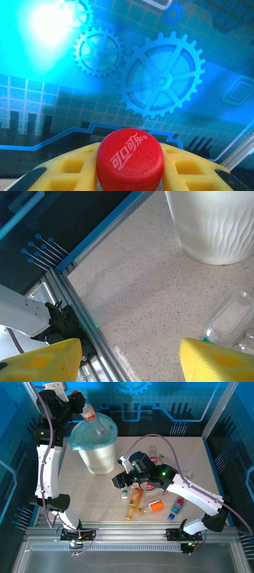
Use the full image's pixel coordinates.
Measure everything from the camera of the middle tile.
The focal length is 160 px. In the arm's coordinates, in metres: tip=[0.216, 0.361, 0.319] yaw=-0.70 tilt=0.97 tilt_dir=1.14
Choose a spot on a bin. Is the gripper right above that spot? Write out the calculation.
Bin: pixel (214, 223)
Where the gripper would land: (179, 359)
Error right in the image ~ 0.104 m
Error up in the image ~ 0.204 m
Image right, in the arm's axes = (cos(yaw), sin(yaw)) = (cos(-0.70), sin(-0.70)) = (0.765, -0.644)
Image up, in the arm's axes = (-sin(yaw), cos(yaw)) = (0.644, 0.765)
Move = error right * image right + error up * image up = 0.104 * (0.765, -0.644) + 0.204 * (0.644, 0.765) = (0.211, 0.089) m
New position = tip + move = (0.216, 0.361) + (0.211, 0.089) = (0.427, 0.450) m
Length of the move = sqrt(0.211**2 + 0.089**2) = 0.229 m
Lined up (within 0.02 m)? 0.229 >= 0.02, so no
